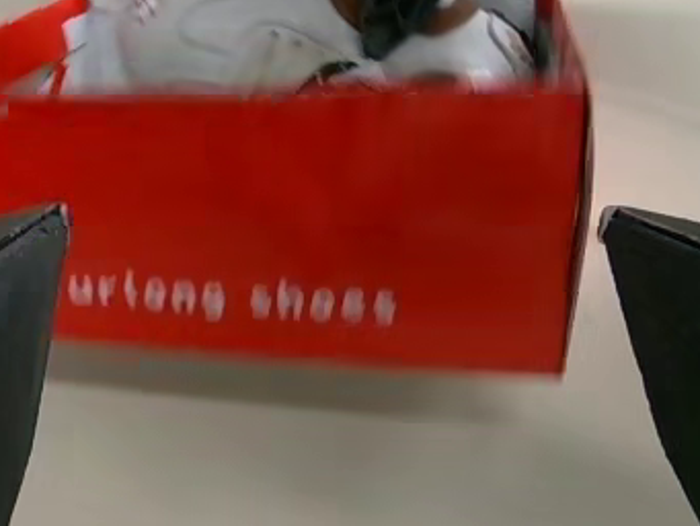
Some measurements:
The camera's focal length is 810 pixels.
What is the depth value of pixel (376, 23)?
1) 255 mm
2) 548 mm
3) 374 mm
1
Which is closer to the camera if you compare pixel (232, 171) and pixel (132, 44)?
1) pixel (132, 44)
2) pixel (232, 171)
2
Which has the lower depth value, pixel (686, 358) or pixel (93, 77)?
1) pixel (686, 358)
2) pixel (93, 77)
1
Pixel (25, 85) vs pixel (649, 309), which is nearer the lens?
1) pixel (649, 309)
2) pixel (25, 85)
1
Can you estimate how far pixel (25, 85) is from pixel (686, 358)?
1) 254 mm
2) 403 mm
1
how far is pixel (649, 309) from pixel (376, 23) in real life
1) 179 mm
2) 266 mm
1
